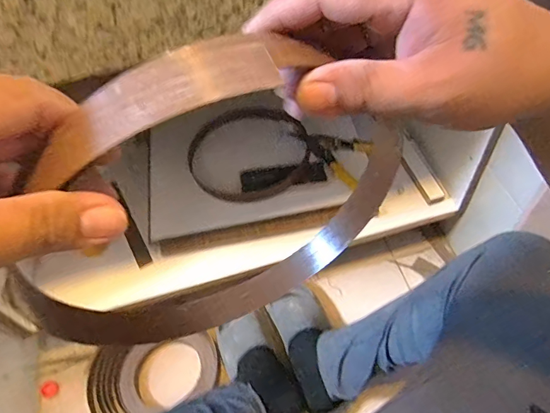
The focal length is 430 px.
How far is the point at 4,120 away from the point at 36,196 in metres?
0.03

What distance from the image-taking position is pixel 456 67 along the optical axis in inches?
6.82

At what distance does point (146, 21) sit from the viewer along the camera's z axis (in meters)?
0.39

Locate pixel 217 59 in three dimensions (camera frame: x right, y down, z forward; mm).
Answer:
(-24, -61, 180)

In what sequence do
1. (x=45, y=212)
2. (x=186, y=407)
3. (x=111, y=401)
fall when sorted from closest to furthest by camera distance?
(x=45, y=212) → (x=186, y=407) → (x=111, y=401)

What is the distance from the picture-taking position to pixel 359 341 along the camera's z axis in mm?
712

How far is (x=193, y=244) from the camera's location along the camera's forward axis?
35.09 inches

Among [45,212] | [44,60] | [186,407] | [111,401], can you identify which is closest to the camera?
[45,212]

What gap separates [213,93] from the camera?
168 millimetres

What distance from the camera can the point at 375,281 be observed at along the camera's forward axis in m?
0.94

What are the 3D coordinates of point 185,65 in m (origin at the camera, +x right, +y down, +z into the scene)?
(-0.036, -0.057, 0.177)

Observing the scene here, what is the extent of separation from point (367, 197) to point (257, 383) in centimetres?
52.2

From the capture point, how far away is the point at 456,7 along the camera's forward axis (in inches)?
6.57

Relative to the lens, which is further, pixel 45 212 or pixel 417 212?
pixel 417 212

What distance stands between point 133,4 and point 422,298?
0.52 metres

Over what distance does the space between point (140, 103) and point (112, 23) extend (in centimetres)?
25.9

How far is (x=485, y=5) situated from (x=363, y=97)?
5.8cm

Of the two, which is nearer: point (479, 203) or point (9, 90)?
point (9, 90)

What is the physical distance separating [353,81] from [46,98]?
0.411ft

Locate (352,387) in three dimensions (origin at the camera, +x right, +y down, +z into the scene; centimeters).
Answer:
(13.2, 30.5, 72.2)

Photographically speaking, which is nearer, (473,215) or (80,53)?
(80,53)

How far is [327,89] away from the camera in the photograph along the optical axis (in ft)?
0.63

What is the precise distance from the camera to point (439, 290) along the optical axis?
614 mm
